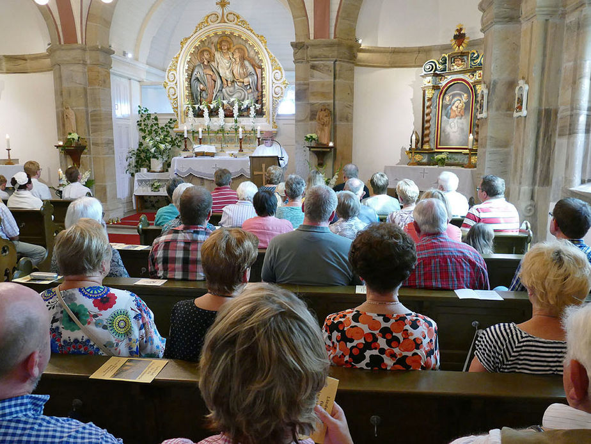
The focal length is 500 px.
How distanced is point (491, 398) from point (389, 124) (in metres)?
10.0

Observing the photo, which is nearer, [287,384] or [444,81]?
[287,384]

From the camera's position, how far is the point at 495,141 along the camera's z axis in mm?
7238

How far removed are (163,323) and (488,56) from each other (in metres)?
6.25

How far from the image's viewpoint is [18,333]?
4.06ft

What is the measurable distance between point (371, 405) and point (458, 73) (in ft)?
30.3

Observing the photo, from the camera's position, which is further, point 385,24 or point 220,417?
point 385,24

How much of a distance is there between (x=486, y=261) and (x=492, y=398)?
7.35 ft

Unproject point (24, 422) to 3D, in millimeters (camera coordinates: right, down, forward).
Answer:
(-665, 492, 1226)

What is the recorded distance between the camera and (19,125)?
1220 centimetres

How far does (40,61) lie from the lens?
11672 millimetres

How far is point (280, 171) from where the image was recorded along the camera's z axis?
660 cm

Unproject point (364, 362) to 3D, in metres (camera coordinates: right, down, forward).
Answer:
(0.28, 0.56, 2.00)

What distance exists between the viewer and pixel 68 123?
10750mm

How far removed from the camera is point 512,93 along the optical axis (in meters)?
7.11

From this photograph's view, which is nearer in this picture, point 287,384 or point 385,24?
point 287,384

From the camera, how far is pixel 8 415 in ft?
4.02

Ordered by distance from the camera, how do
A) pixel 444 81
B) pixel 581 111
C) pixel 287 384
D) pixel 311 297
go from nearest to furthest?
pixel 287 384
pixel 311 297
pixel 581 111
pixel 444 81

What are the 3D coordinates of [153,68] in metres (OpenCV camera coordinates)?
(-3.84, -4.16, 13.54)

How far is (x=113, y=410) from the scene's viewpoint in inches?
79.0

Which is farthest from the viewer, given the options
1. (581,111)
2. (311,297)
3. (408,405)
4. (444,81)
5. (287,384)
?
(444,81)

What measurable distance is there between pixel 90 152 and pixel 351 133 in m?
5.72

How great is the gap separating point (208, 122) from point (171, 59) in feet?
8.25
